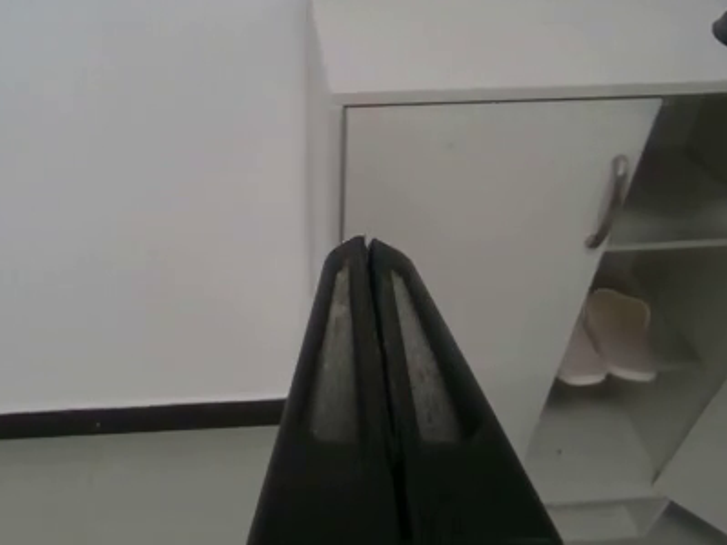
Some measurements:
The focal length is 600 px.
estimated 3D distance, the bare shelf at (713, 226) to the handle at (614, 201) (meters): 0.293
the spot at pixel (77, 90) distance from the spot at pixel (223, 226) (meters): 0.276
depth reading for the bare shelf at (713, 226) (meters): 0.788
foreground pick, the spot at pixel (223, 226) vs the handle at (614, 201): handle at (614, 201)
